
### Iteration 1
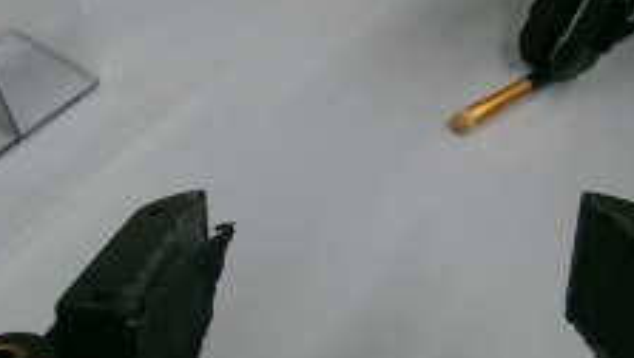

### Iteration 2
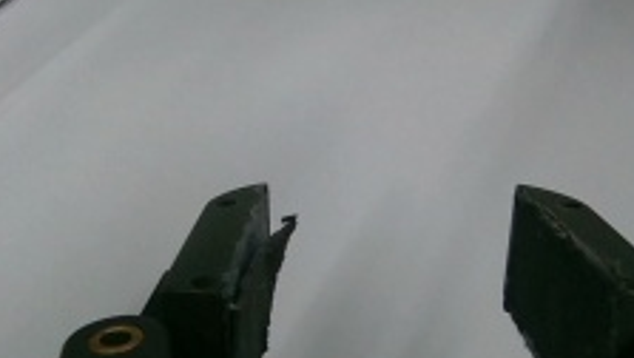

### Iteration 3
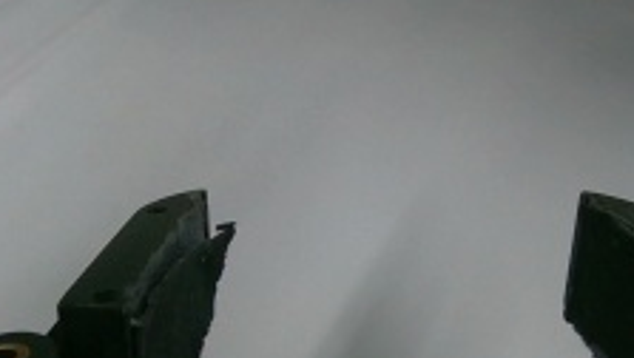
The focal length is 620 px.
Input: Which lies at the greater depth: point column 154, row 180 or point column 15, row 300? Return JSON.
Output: {"result": "point column 154, row 180"}
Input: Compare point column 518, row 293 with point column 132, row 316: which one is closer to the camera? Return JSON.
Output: {"result": "point column 132, row 316"}
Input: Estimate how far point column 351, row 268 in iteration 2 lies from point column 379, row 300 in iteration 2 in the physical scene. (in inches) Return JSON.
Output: {"result_in": 0.5}
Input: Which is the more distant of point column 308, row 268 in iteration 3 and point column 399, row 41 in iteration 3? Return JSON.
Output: {"result": "point column 399, row 41 in iteration 3"}
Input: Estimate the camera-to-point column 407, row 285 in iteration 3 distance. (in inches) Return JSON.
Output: {"result_in": 6.7}
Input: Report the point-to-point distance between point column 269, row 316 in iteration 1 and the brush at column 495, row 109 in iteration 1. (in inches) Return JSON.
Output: {"result_in": 5.1}
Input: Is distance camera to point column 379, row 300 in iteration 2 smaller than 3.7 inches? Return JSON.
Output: {"result": false}
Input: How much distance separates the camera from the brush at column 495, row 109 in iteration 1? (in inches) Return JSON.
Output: {"result_in": 10.0}
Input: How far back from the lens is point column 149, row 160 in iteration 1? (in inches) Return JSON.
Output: {"result_in": 9.2}
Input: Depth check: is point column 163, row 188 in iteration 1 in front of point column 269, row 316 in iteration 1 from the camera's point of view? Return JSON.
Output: {"result": false}
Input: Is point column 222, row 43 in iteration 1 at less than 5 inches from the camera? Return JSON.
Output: {"result": false}
